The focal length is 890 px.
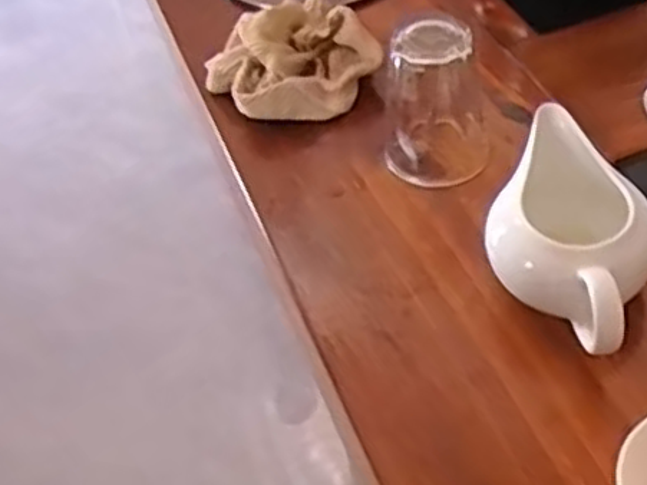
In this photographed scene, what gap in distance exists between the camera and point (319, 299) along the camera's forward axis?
447mm

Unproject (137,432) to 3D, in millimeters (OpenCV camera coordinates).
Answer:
(-240, 247, 1246)

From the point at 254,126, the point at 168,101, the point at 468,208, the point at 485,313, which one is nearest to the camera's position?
the point at 485,313

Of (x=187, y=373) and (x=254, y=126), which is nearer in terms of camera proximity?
(x=254, y=126)

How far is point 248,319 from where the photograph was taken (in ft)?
4.351

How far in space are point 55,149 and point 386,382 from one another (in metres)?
1.417

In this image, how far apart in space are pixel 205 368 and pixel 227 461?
0.497ft

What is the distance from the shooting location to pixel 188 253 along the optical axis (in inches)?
58.32

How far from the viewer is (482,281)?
44.2cm

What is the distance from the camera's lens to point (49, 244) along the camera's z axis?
61.14 inches

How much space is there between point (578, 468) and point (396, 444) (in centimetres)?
7.7

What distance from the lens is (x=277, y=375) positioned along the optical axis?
1.237 meters

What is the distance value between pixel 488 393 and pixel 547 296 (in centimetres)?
5.1

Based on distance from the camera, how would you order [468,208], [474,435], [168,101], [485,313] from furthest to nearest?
[168,101], [468,208], [485,313], [474,435]

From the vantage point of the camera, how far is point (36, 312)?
148.8cm

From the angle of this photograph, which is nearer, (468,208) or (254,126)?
(468,208)

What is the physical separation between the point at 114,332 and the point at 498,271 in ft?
3.671

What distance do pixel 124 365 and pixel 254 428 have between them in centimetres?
28.6

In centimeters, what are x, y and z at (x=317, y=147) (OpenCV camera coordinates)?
(-0.3, -5.8, 53.8)

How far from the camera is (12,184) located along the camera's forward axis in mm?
1640

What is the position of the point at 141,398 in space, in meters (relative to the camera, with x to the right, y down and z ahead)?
(-0.244, 0.209, 1.290)

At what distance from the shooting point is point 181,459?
1.215m

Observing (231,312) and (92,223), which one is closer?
(231,312)
